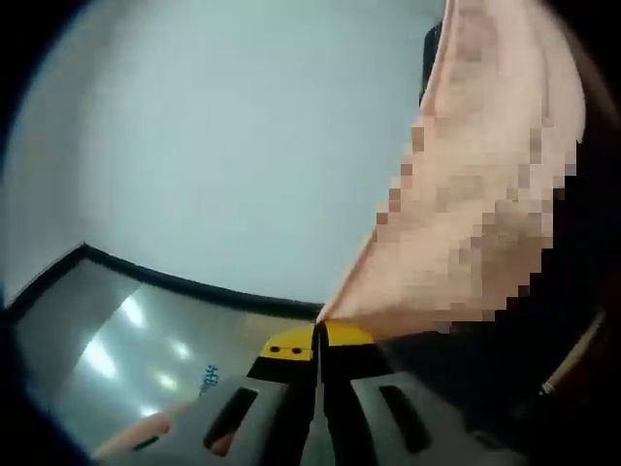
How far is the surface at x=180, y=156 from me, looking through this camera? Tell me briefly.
About 0.572m.

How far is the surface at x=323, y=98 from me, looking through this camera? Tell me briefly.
About 0.568m.

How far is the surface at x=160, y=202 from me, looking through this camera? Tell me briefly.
About 0.611m.

